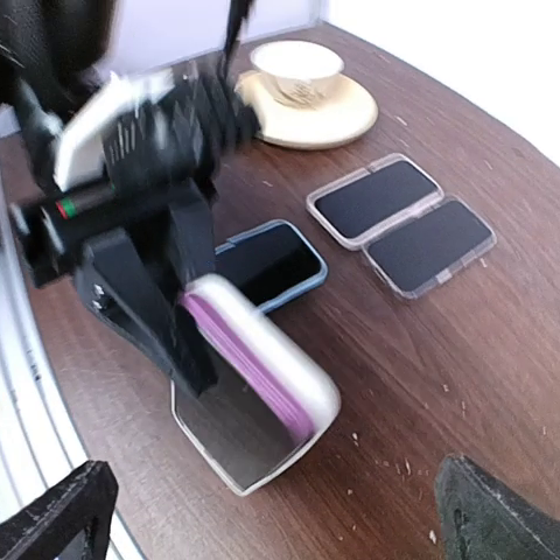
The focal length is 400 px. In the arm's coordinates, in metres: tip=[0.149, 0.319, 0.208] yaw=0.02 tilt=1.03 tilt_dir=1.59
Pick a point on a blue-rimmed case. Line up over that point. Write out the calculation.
Blue-rimmed case: pixel (301, 288)
Spot straight below the gripper: (277, 511)
Error right in the image ≈ 0.025 m
Error up in the image ≈ 0.186 m
Image right, in the arm's axes = (cos(yaw), sin(yaw)) = (cos(0.02), sin(0.02)) = (1.000, 0.020)
Image up, in the arm's axes = (-sin(yaw), cos(yaw)) = (-0.020, 1.000)
Move = error right · image right + error up · image up = 0.025 · (1.000, 0.020) + 0.186 · (-0.020, 1.000) = (0.021, 0.186) m
Goal = tip + move = (0.149, 0.319) + (0.021, 0.186) = (0.170, 0.505) m
Length of the move = √(0.021² + 0.186²) = 0.187 m
Lined up already (within 0.02 m)? 0.187 ≥ 0.02, so no
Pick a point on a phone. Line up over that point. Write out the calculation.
Phone: pixel (358, 207)
Spot straight below the gripper: (277, 511)
Error right in the image ≈ 0.091 m
Error up in the image ≈ 0.282 m
Image right, in the arm's axes = (cos(yaw), sin(yaw)) = (cos(0.02), sin(0.02)) = (1.000, 0.020)
Image up, in the arm's axes = (-sin(yaw), cos(yaw)) = (-0.020, 1.000)
Move = error right · image right + error up · image up = 0.091 · (1.000, 0.020) + 0.282 · (-0.020, 1.000) = (0.085, 0.284) m
Goal = tip + move = (0.149, 0.319) + (0.085, 0.284) = (0.234, 0.603) m
Length of the move = √(0.085² + 0.284²) = 0.296 m
Lined up already (within 0.02 m)? 0.296 ≥ 0.02, so no
